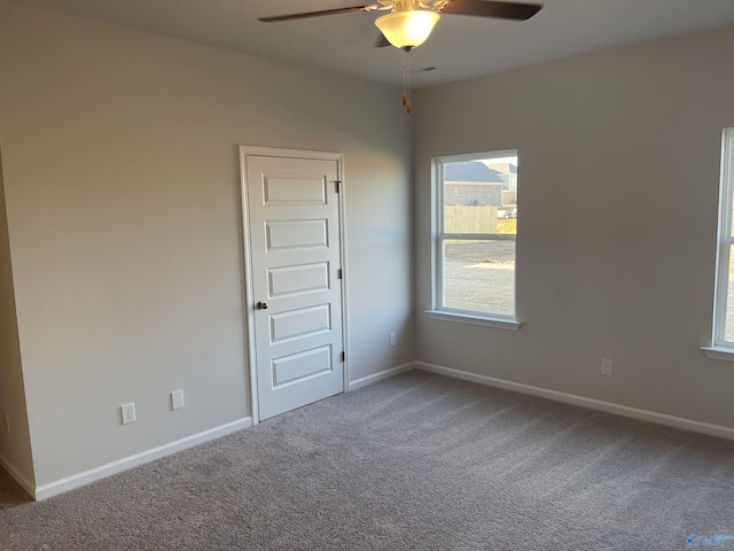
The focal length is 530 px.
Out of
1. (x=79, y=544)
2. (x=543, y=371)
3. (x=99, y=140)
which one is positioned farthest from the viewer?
(x=543, y=371)

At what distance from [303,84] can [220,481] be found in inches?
110

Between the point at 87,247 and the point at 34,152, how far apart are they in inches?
21.8

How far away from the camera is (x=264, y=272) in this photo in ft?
12.6

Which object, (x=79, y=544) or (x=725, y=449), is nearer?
(x=79, y=544)

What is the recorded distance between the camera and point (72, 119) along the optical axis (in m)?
2.89

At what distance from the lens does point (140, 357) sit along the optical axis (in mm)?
3236

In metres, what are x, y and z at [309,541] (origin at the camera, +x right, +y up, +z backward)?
(-0.27, -1.24, -2.47)

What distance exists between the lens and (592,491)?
285cm

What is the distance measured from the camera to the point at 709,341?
346 cm

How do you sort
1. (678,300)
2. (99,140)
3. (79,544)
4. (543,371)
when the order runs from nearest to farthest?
(79,544) → (99,140) → (678,300) → (543,371)

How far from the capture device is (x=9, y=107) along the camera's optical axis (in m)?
2.69

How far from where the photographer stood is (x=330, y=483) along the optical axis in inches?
118

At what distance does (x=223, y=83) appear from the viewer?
11.6 feet

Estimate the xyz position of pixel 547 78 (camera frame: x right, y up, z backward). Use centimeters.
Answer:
(136, 148, -398)

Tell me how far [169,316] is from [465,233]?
8.51 feet

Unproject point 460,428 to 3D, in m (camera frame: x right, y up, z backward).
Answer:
(0.65, -1.07, -3.70)

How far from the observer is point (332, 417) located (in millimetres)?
3949

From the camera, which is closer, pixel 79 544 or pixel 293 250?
pixel 79 544

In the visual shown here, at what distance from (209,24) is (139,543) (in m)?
2.75

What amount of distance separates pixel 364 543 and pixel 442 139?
133 inches

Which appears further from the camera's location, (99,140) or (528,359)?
(528,359)

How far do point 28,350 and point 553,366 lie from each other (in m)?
3.57
